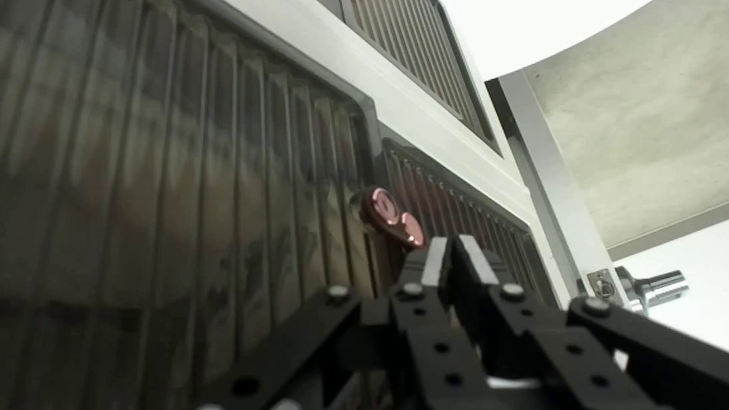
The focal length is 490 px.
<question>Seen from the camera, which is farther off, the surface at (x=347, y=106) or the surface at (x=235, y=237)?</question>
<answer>surface at (x=347, y=106)</answer>
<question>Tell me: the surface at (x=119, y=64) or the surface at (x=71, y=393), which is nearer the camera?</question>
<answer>surface at (x=71, y=393)</answer>
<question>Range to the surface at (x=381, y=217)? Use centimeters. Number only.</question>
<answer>19.8</answer>
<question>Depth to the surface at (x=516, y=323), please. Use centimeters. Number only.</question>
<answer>11.4</answer>
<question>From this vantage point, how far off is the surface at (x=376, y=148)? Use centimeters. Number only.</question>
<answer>22.9</answer>
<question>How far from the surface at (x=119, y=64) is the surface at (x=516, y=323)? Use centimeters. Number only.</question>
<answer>13.1</answer>
